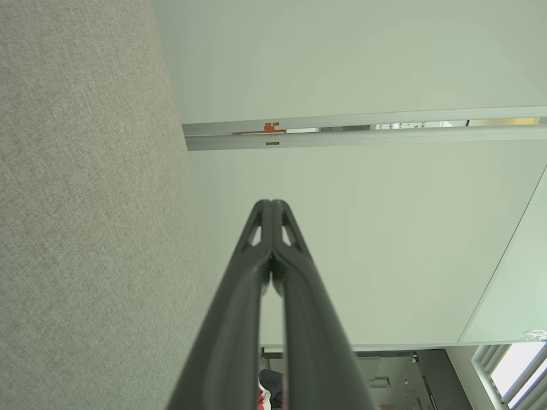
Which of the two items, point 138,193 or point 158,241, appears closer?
point 138,193

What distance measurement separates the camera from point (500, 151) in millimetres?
757

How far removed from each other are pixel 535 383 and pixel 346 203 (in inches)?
129.45

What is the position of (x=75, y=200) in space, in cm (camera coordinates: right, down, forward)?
(-13.6, -0.3, 19.2)

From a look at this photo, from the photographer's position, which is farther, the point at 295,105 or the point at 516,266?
the point at 516,266

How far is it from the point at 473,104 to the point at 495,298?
2.543ft

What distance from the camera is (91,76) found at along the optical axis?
20.8 cm

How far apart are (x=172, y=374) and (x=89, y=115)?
295mm

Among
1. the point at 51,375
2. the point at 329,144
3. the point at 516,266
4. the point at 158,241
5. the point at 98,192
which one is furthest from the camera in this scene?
the point at 516,266

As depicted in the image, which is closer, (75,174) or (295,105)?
(75,174)

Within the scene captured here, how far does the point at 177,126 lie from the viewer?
0.391 meters

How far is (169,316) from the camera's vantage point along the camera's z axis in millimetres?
333

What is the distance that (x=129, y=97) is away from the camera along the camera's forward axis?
261mm

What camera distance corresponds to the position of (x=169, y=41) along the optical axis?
619mm

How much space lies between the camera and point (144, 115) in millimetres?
290

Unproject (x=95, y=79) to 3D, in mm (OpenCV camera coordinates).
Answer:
(-138, -98, 212)

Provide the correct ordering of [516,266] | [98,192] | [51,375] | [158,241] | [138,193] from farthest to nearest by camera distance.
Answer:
[516,266] > [158,241] > [138,193] > [98,192] > [51,375]

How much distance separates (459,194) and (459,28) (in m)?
0.444

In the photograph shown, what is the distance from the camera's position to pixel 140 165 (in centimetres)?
27.5

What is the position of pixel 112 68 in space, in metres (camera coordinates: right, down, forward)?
(-0.138, -0.117, 0.236)

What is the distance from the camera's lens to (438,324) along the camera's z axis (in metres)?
1.158

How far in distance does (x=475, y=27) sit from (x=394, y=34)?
166mm

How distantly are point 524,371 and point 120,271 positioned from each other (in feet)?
12.318
